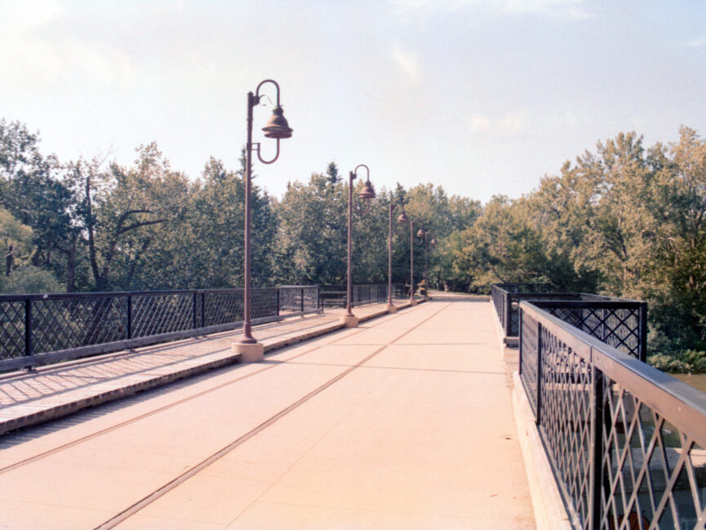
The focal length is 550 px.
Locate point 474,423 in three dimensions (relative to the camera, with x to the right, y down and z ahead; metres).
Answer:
(1.30, 1.69, 5.91)

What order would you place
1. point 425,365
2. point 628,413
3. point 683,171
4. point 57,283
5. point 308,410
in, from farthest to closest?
point 683,171
point 57,283
point 425,365
point 308,410
point 628,413

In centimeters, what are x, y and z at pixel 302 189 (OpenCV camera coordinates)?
(-424, -637, 4665)

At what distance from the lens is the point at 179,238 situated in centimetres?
3909

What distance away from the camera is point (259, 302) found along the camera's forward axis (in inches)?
667

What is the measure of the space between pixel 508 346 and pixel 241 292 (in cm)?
717

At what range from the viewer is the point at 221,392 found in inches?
298

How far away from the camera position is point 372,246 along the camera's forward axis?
162 feet

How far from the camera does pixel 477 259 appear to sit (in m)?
52.2

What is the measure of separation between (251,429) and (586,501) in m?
3.67

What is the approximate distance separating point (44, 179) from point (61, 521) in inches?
1511

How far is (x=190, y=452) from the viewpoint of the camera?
4.92m

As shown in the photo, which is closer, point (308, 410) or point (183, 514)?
point (183, 514)

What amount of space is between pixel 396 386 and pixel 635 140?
168 ft

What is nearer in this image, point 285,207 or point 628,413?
point 628,413

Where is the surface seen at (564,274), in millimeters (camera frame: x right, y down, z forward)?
(18311, 850, 47758)

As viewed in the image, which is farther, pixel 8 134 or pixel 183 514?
pixel 8 134

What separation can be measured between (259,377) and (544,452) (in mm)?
5642

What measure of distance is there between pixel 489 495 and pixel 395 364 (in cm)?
615

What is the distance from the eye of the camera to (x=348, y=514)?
3.61 meters

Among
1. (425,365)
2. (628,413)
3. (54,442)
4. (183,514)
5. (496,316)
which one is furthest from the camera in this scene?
(496,316)

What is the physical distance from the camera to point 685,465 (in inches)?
53.9

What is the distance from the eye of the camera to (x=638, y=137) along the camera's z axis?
50.3m
